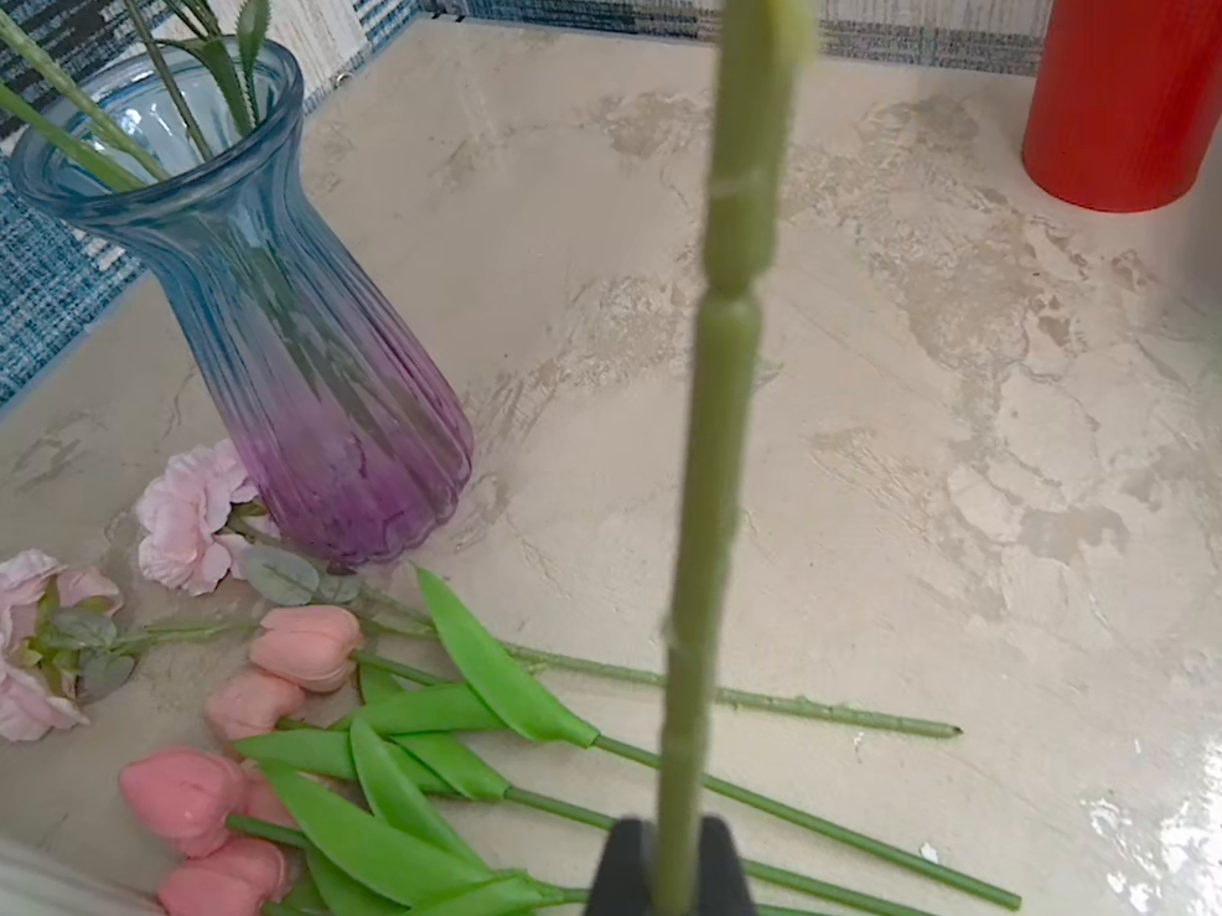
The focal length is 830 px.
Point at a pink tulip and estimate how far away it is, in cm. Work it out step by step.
Location: (179, 790)
Opposite edges: (119, 778), (226, 813)
Span in pixels = sqrt((226 - 119)**2 + (813 - 778)**2) = 113 px
Actual span ~ 4.4 cm
Depth = focal length * actual span / span in pixels = 830 * 4.4 / 113 = 32.3 cm
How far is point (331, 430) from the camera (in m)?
0.368
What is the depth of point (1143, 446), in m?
0.417
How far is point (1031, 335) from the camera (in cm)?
47.2
